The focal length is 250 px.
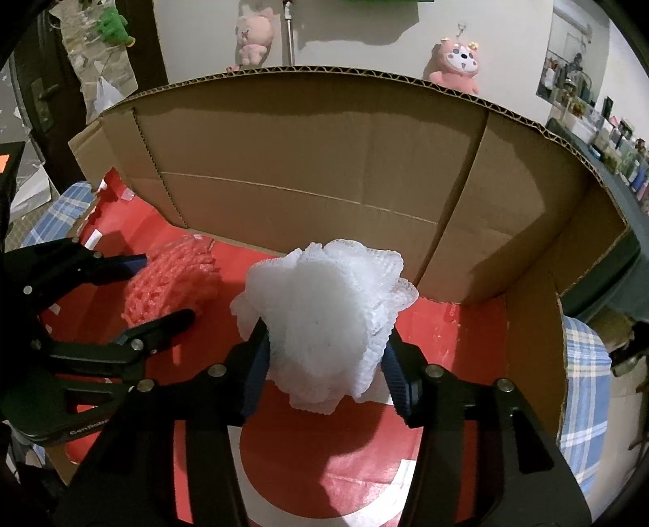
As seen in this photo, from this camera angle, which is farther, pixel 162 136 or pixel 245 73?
pixel 162 136

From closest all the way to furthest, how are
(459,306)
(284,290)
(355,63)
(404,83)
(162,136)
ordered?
(404,83) < (284,290) < (162,136) < (459,306) < (355,63)

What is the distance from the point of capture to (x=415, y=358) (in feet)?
0.28

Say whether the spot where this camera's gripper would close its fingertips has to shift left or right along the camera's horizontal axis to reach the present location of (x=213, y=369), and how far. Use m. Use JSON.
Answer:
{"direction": "left", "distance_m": 0.039}

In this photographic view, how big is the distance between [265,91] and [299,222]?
0.09m

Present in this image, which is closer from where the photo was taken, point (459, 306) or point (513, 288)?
point (513, 288)

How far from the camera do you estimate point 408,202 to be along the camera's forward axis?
0.12 metres

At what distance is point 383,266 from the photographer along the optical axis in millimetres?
110

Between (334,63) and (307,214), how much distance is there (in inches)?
36.50

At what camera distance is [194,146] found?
0.13 metres

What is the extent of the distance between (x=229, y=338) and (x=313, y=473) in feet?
0.34

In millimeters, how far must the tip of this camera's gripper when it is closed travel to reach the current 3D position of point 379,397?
60

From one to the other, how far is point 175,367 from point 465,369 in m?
0.20

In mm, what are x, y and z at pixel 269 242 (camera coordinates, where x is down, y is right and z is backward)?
(-12, -40, -189)

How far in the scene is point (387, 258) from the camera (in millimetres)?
113

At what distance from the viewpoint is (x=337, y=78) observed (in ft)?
0.27

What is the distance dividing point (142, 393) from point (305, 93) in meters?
0.13

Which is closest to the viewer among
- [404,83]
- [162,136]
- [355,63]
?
[404,83]

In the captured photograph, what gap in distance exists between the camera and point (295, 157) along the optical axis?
0.391 feet

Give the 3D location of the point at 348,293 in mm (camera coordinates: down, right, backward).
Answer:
(14, 11, -101)

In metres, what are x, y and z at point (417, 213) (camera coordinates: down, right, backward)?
(-0.023, 0.049, -0.121)

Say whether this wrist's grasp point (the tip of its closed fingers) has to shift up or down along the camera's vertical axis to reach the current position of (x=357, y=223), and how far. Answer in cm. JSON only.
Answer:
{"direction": "up", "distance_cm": 5.7}

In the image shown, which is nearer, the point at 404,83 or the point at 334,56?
the point at 404,83

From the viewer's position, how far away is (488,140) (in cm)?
7.7

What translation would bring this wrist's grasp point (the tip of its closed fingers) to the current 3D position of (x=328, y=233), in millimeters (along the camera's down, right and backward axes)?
(-52, 3, -29)

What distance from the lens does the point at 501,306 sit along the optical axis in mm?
140

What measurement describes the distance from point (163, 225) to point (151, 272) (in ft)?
0.34
